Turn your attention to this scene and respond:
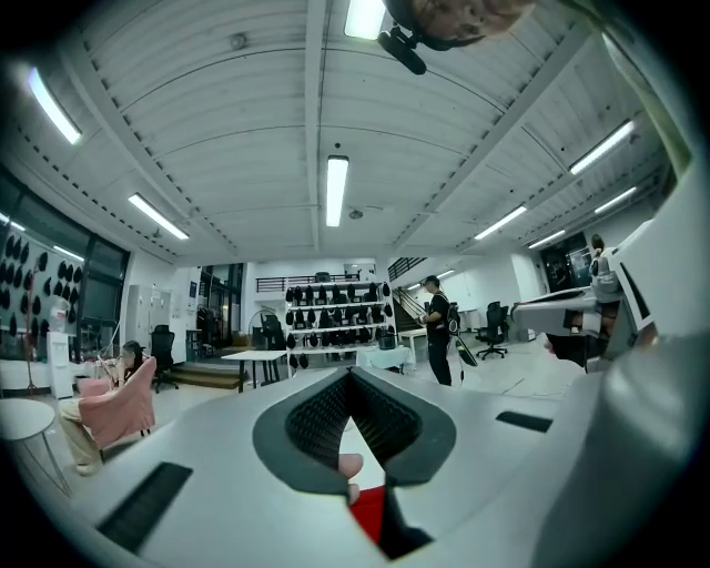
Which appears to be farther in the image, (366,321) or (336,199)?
(366,321)

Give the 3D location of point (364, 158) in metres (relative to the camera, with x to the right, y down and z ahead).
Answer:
(0.149, -1.453, 1.655)

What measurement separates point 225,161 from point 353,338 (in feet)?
10.710

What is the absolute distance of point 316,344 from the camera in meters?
2.782

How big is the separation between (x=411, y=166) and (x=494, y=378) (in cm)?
317.3

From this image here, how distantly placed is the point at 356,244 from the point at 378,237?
548mm

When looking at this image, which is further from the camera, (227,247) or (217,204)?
(227,247)

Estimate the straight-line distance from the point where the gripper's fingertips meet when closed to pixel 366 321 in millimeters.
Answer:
3110

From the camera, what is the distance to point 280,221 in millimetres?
2688

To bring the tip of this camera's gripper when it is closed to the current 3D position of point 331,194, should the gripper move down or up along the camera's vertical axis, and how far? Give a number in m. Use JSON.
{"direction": "up", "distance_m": 1.071}

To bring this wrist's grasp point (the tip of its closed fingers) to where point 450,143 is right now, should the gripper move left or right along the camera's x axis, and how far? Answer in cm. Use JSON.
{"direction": "right", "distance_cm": 112.4}

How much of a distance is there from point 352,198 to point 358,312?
77.95 inches

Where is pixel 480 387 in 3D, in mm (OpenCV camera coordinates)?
(1756, 1406, 1723)

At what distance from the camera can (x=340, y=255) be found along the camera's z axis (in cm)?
381.9

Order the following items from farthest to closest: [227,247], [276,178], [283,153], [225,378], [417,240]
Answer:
[417,240], [227,247], [225,378], [276,178], [283,153]

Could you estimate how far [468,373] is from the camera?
2.275 metres

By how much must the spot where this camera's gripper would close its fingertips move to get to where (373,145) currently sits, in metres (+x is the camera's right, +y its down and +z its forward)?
(0.228, -1.552, 1.390)

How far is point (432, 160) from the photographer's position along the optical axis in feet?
5.474

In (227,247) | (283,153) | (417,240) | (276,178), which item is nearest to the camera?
(283,153)

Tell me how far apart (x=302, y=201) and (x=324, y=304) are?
1.789 metres

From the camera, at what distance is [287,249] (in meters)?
3.623

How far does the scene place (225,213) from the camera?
215.8cm

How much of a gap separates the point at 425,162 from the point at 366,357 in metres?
2.608

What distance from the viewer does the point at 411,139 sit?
4.605 ft

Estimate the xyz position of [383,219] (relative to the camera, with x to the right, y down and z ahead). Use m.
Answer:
(0.587, -1.207, 2.948)

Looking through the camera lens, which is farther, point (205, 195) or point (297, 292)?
point (297, 292)

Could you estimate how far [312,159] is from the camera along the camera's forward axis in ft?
4.684
